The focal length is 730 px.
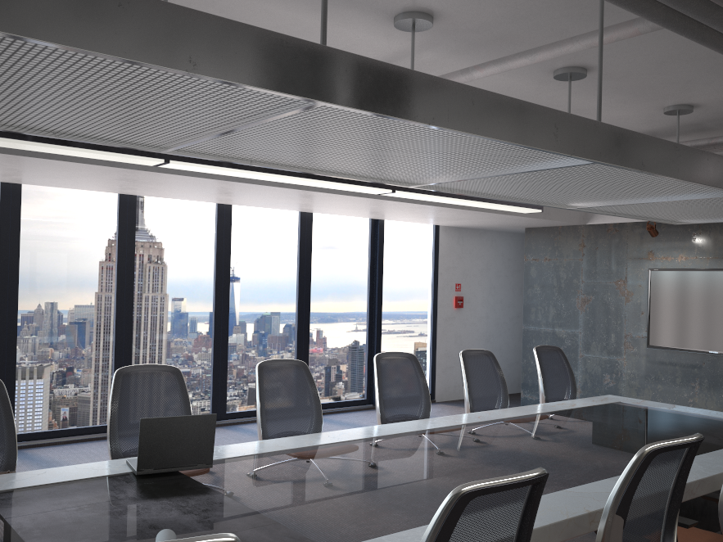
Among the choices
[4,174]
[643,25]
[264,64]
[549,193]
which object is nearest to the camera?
[264,64]

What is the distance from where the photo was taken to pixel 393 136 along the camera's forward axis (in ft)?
10.1

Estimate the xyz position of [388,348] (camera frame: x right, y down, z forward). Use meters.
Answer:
(0.37, 1.06, 9.95)

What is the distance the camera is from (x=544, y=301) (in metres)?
10.1

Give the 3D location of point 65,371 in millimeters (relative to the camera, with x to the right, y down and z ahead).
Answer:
(-2994, 1016, 7327)

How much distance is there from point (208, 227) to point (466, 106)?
5841 millimetres

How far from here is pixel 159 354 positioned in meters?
7.95

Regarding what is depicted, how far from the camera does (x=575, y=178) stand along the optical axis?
4.16 m

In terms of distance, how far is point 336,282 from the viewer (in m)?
9.46

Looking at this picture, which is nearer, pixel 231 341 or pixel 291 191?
pixel 291 191

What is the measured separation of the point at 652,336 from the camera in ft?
28.5

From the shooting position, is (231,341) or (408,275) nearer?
(231,341)

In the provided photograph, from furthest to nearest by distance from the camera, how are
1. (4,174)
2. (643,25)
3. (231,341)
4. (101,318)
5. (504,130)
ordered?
(231,341)
(101,318)
(4,174)
(643,25)
(504,130)

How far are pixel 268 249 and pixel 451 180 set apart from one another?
4888 millimetres

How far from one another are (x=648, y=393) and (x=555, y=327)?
60.9 inches

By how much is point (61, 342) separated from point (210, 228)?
2.05 m

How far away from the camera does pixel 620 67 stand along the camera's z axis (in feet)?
17.9

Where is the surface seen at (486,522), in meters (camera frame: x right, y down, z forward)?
(0.37, 0.75, 2.17)

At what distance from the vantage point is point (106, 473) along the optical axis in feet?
11.3

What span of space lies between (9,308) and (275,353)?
3085 millimetres

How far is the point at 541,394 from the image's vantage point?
6326 millimetres

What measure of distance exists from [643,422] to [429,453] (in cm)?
201

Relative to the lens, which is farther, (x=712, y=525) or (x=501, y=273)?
(x=501, y=273)
